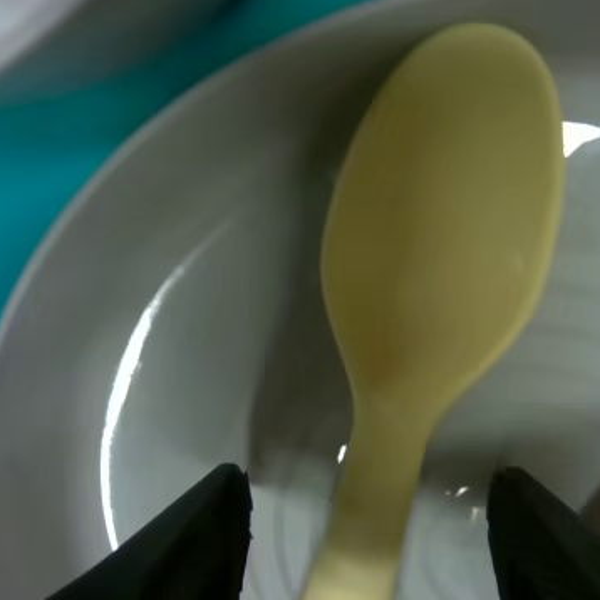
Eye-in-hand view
alignment move for the yellow spoon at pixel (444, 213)? -> Right: 1.1 cm, then up: 4.9 cm
Give the along-axis distance from the fingertip plane to the yellow spoon. -> 0.6 cm
